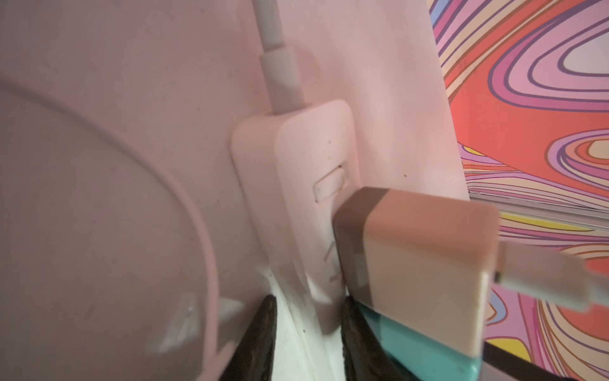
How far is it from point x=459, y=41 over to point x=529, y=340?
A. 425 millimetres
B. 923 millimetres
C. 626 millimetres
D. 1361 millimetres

C.

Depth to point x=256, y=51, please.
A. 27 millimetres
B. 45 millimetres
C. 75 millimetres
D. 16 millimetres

C.

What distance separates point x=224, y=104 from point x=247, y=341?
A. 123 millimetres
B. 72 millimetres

B.

